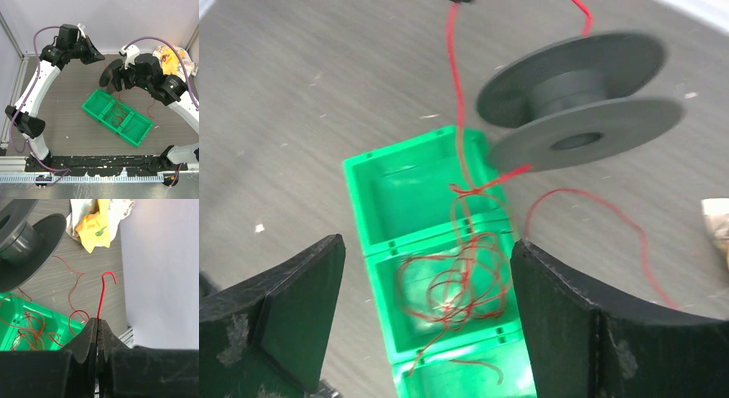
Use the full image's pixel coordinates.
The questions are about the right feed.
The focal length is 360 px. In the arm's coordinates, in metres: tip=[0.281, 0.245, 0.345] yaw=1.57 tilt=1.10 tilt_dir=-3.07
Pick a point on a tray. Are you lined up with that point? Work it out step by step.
Tray: pixel (363, 191)
Where the gripper would land, going straight down: (461, 272)
Offset right in the picture: about -0.118 m
Offset up in the picture: about 0.099 m
Picture right, in the arm's axes = (cos(yaw), sin(yaw)) = (cos(1.57), sin(1.57)) = (0.001, 1.000)
Picture up, in the arm's axes = (-sin(yaw), cos(yaw)) = (-1.000, 0.001)
Move = offset right * picture right + offset up * picture up = -0.118 * (0.001, 1.000) + 0.099 * (-1.000, 0.001) = (-0.099, -0.118) m
Target = tip + move = (0.281, 0.245) + (-0.099, -0.118) = (0.182, 0.127) m
Length of the move = sqrt((-0.099)^2 + (-0.118)^2) = 0.154 m
Lined up (within 0.02 m)? 0.154 >= 0.02, so no
